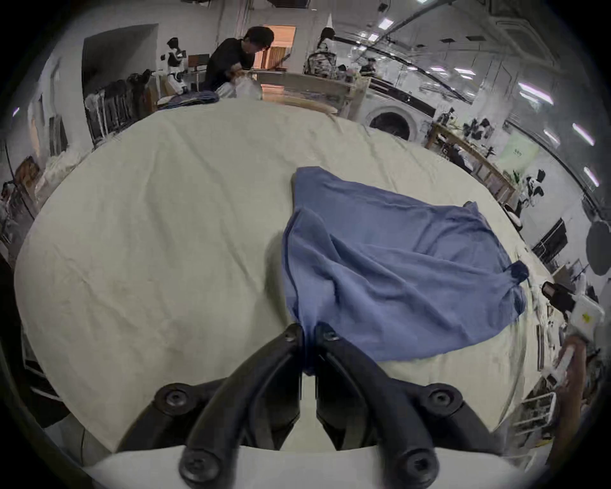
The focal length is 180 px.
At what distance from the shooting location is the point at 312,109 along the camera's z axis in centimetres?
128.7

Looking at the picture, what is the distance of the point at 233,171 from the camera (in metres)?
0.281

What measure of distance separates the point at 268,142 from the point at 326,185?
20.5 cm

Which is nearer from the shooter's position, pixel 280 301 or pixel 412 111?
pixel 280 301

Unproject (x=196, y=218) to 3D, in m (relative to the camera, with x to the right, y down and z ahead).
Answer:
(-0.146, -0.036, 0.212)

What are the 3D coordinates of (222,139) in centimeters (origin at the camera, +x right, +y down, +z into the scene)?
(-19.3, -24.4, 34.6)

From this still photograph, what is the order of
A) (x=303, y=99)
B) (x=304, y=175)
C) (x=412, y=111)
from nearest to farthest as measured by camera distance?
(x=304, y=175) < (x=412, y=111) < (x=303, y=99)

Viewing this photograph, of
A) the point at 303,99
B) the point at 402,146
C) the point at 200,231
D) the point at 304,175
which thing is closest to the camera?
the point at 200,231

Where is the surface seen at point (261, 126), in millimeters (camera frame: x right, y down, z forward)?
(-126, -339, 437)

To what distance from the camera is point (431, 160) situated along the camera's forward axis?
63.1 cm

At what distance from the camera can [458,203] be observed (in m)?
0.433

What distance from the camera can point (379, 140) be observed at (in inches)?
23.27

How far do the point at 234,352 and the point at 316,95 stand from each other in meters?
1.760

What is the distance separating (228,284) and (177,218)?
0.404ft

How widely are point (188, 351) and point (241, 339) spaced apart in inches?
2.21

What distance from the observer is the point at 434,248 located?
243 millimetres

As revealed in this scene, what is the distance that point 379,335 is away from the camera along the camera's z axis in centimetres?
15.1

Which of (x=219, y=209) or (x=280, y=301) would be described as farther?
(x=219, y=209)

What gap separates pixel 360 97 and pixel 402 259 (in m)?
1.437

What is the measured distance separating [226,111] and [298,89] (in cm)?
108.3

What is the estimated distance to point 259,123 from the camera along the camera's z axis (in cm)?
45.0

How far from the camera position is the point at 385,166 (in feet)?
1.408

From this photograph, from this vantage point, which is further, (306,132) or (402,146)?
(402,146)
